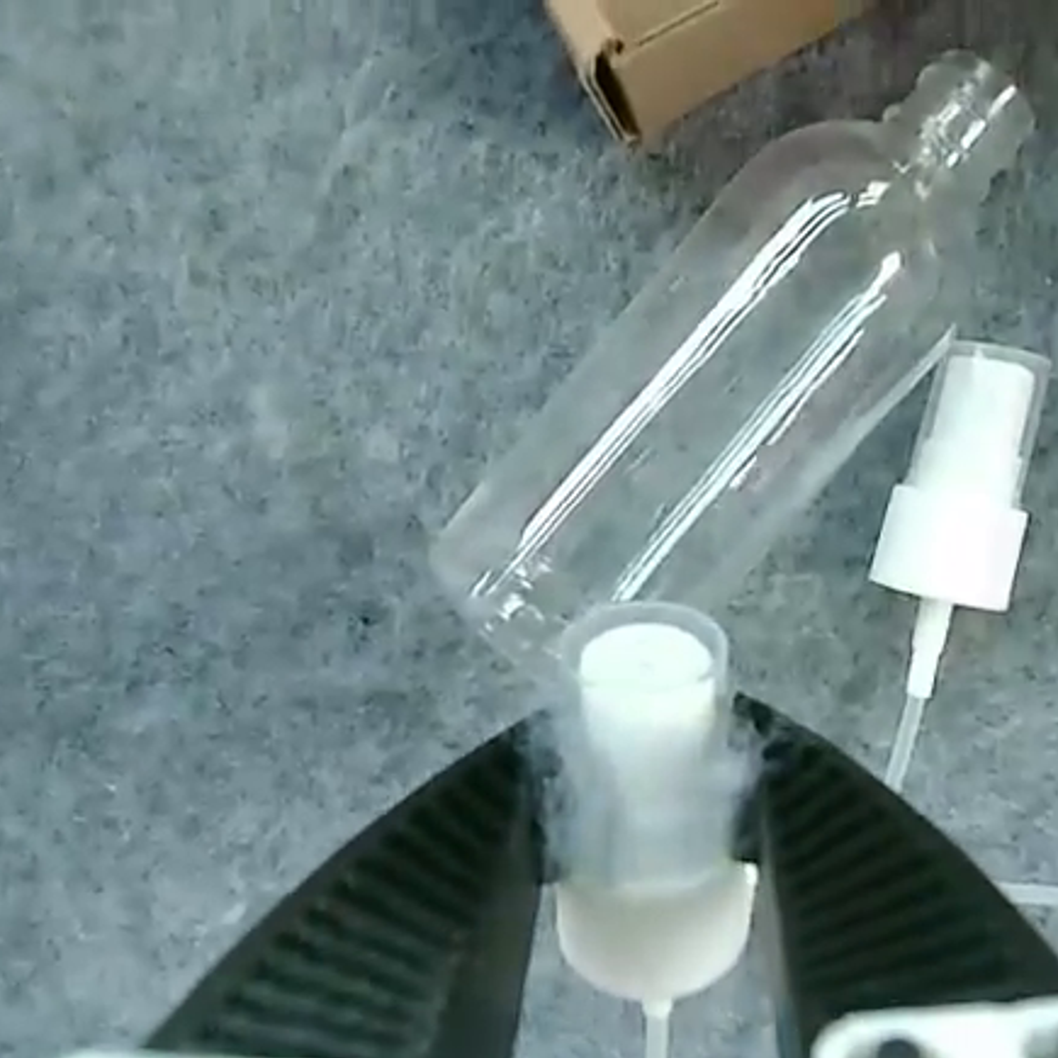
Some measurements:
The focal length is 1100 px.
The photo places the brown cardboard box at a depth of 0.15 meters.
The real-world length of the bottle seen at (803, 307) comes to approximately 0.13 meters.
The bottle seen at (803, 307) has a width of 0.05 meters.
